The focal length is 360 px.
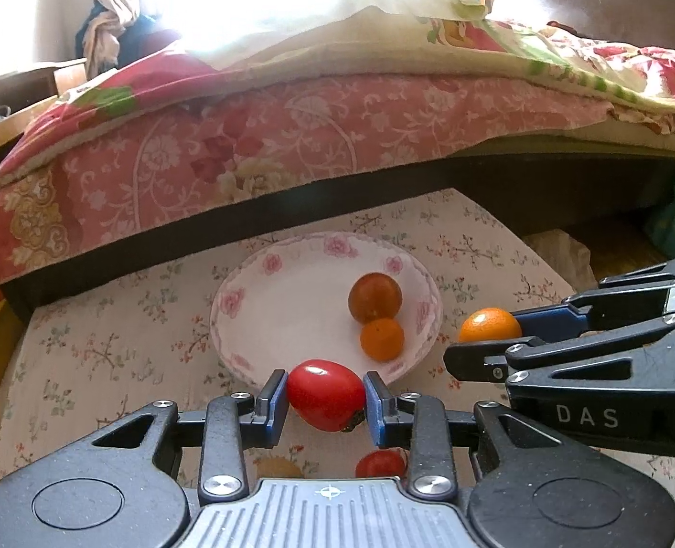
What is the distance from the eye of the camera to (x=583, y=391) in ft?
0.231

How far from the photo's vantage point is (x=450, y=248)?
0.370 metres

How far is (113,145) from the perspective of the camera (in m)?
0.308

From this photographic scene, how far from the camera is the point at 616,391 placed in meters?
0.061

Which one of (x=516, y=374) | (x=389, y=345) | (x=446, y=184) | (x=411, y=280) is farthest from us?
(x=446, y=184)

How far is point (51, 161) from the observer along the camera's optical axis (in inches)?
11.33

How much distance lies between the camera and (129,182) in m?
0.326

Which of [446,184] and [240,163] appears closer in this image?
[240,163]

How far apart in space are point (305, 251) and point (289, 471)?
0.688 ft

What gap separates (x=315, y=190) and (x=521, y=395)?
1.112 ft

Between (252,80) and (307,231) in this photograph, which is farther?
(307,231)

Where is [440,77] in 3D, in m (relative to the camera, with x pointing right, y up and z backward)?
(0.133, 0.256, -0.399)

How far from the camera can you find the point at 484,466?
0.076 metres

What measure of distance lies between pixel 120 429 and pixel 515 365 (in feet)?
0.414

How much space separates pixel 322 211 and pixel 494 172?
0.258 meters

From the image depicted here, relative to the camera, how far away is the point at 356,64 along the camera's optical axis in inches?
14.10

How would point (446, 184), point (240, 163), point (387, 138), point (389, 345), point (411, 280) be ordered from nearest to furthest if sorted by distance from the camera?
point (389, 345) → point (411, 280) → point (240, 163) → point (387, 138) → point (446, 184)

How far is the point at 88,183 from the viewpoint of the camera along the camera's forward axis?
12.30 inches

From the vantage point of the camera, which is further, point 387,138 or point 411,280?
point 387,138

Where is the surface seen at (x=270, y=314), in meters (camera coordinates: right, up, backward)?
(-0.058, -0.035, -0.301)

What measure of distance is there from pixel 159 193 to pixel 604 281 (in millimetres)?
389

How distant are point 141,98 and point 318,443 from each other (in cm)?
34.3

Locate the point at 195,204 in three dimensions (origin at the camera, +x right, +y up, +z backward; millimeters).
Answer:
(-150, 76, -354)
